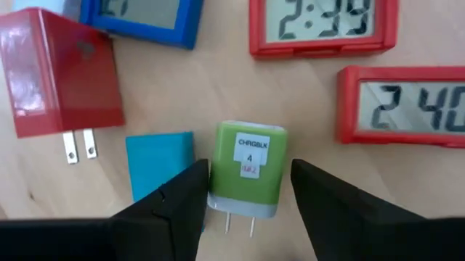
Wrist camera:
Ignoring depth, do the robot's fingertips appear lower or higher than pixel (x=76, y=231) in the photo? higher
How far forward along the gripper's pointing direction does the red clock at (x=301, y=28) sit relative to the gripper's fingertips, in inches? 0.7 in
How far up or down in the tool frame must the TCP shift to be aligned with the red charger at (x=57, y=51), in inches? 2.0 in up
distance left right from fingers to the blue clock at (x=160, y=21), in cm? 4.7 cm to the left
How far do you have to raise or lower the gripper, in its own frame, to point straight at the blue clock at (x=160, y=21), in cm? 6.5 cm up
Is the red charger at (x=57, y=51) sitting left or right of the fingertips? left
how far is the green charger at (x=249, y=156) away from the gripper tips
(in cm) 1.8 cm
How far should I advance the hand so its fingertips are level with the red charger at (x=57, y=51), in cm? 1.0 cm
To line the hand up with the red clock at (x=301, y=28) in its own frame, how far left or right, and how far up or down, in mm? 20 mm to the right, 61 mm up
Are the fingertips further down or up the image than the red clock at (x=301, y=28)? down
